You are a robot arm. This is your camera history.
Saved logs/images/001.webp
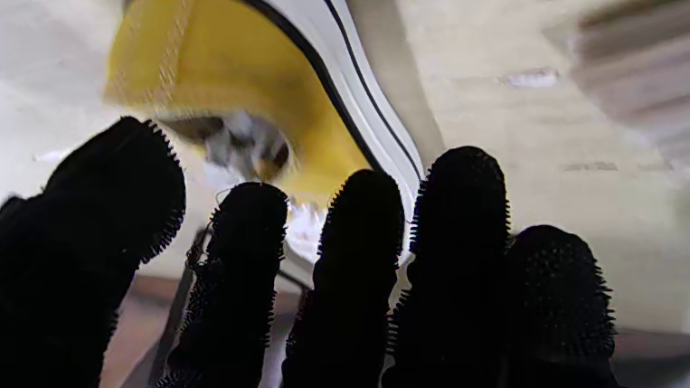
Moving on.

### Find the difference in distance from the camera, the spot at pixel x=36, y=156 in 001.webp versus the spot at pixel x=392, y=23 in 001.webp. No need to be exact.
The gap is 21 cm.

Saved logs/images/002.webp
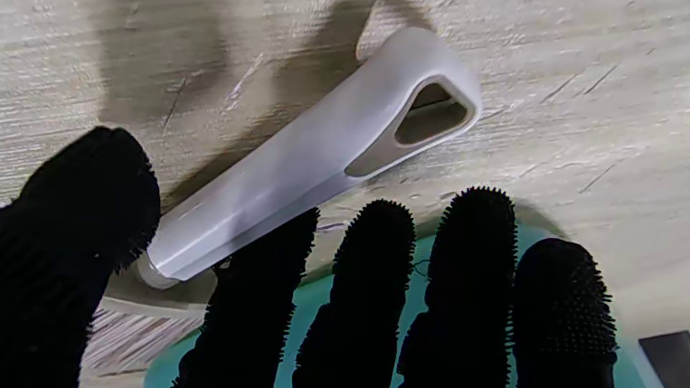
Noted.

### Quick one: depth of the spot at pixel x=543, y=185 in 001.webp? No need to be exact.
The spot at pixel x=543, y=185 in 001.webp sits about 26 cm away.

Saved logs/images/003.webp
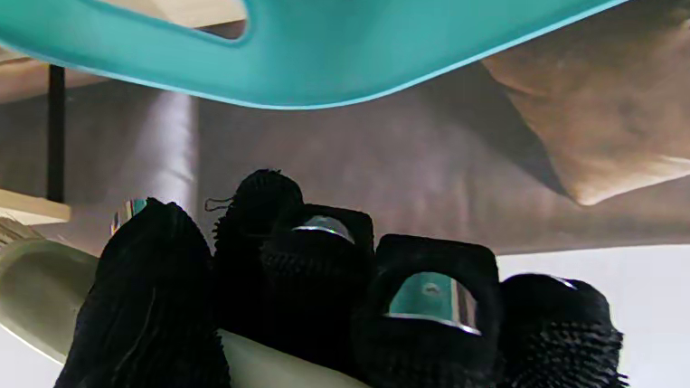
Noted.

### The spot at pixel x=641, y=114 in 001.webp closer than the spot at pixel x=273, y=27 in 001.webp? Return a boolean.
false

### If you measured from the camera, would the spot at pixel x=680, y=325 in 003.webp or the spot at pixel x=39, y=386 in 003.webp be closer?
The spot at pixel x=680, y=325 in 003.webp sits closer.

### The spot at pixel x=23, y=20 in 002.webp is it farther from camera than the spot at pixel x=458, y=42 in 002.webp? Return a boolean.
false

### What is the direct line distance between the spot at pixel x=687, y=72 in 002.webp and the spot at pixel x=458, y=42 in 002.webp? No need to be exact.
They're about 7 cm apart.

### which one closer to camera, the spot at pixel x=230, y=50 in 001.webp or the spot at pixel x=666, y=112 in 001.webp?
The spot at pixel x=230, y=50 in 001.webp.

